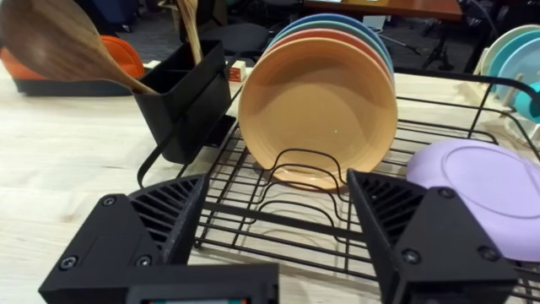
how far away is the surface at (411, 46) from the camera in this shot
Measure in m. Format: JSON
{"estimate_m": 3.240}

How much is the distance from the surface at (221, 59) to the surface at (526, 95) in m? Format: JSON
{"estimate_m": 0.432}

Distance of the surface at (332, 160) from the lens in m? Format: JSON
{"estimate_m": 0.371}

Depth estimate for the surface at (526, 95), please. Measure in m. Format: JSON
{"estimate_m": 0.438}

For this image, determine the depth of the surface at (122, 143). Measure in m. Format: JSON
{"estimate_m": 0.456}

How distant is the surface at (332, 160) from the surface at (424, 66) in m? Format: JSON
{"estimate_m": 2.222}

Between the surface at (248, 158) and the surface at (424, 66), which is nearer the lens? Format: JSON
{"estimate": "surface at (248, 158)"}

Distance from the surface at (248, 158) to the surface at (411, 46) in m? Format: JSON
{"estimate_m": 3.353}

